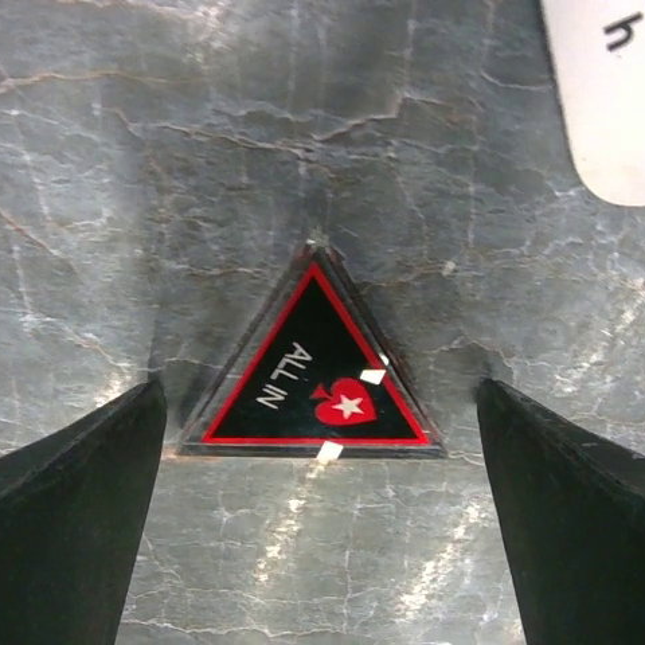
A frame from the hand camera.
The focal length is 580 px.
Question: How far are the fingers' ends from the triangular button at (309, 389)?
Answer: 0.7 centimetres

